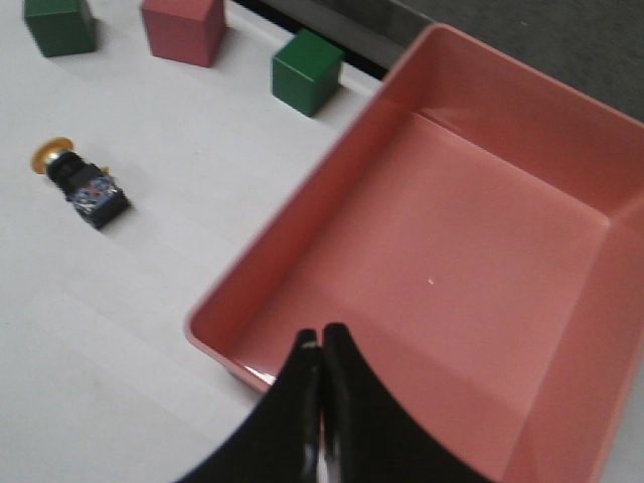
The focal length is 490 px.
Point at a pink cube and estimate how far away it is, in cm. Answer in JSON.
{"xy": [184, 29], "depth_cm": 45.4}
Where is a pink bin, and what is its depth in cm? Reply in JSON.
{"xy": [466, 228], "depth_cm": 43.9}
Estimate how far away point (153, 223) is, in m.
0.417
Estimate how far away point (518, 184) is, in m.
0.466
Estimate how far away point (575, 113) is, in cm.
39.6
